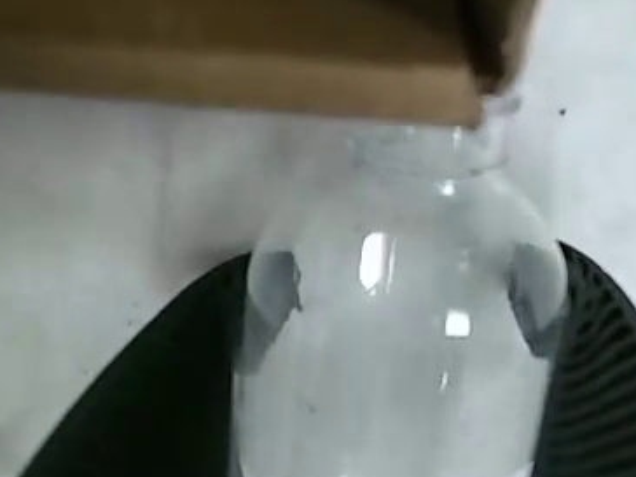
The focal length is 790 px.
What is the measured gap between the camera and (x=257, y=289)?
12.0 centimetres

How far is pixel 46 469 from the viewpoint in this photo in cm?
8.9

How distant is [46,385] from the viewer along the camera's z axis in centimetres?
14.5

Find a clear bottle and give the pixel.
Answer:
(399,376)

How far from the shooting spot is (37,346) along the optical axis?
142 mm

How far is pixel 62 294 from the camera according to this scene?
138 mm

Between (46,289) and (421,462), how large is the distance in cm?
7.0

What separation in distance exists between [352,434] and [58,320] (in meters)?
0.053

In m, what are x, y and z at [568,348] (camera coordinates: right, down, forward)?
(0.033, 0.015, 0.103)

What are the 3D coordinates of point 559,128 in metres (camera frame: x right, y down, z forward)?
(0.037, -0.017, 0.116)

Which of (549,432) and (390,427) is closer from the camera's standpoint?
(549,432)

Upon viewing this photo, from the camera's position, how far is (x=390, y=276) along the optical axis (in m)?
0.126

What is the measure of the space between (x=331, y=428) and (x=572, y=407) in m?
0.053

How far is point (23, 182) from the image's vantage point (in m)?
0.131

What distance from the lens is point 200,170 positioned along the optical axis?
0.127 meters

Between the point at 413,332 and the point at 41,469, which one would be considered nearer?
the point at 41,469
